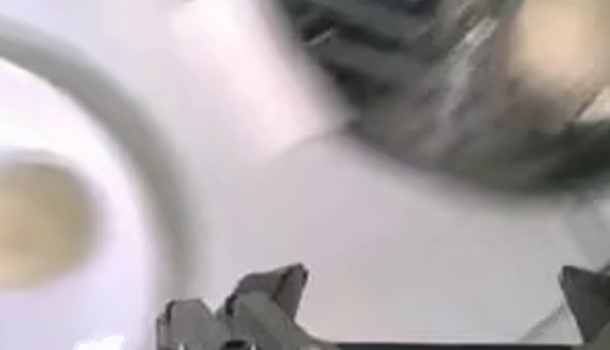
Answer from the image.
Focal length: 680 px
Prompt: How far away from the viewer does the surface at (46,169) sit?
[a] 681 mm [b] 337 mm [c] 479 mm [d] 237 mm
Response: c

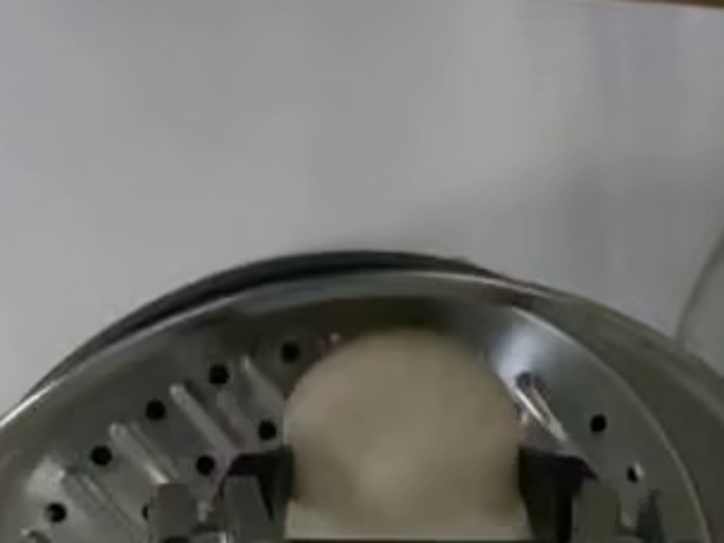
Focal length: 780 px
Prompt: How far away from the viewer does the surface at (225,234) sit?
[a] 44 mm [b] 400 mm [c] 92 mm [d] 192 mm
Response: b

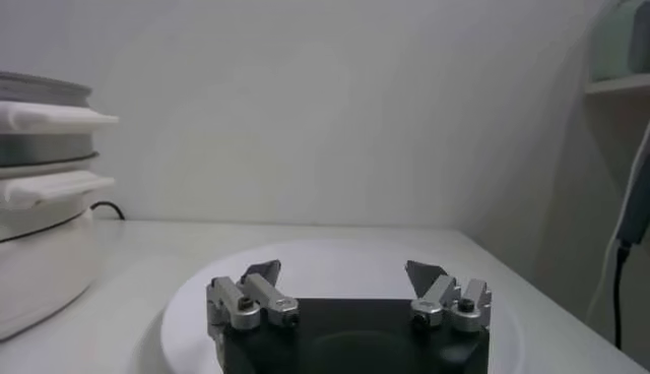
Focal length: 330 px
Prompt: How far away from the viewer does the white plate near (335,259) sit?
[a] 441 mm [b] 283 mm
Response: a

